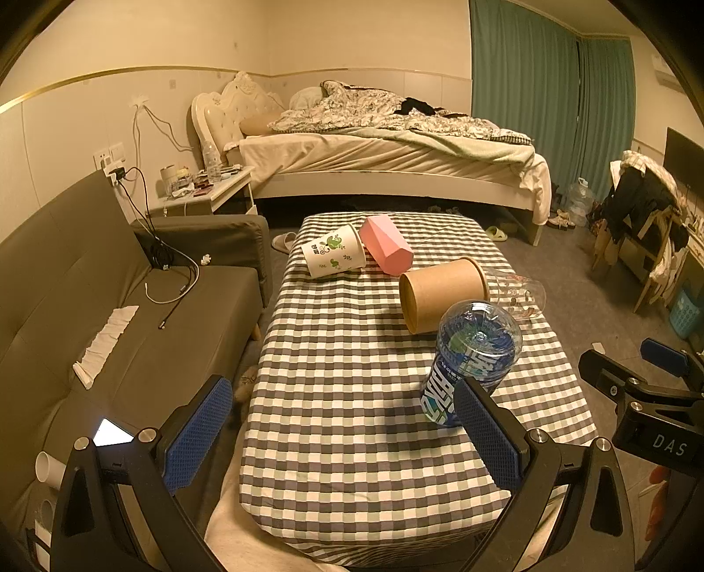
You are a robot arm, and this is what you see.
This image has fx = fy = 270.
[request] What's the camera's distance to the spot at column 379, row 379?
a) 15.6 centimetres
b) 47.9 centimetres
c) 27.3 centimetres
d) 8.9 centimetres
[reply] c
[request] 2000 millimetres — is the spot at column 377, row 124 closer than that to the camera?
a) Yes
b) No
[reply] a
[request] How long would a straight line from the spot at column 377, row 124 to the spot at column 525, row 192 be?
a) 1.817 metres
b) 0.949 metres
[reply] b
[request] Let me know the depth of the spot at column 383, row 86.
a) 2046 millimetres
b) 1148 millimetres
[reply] a
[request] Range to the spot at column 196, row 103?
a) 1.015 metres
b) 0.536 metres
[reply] a
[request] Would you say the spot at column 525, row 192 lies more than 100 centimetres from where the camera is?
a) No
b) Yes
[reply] b
